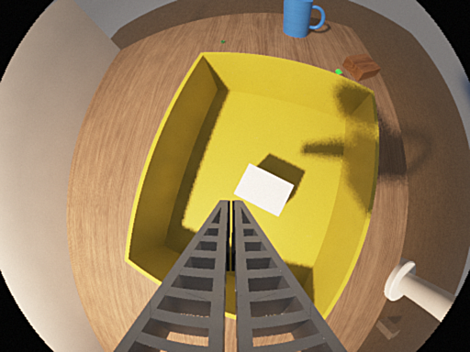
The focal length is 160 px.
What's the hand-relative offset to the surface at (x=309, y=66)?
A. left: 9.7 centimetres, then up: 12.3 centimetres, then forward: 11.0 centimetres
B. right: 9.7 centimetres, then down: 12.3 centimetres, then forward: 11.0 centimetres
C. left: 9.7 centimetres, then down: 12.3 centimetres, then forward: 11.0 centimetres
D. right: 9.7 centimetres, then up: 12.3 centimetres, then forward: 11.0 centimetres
D. right: 9.7 centimetres, then up: 12.3 centimetres, then forward: 11.0 centimetres
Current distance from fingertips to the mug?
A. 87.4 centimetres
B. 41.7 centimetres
B. 41.7 centimetres
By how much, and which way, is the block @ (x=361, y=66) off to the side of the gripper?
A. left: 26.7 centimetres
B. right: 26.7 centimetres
B. right: 26.7 centimetres
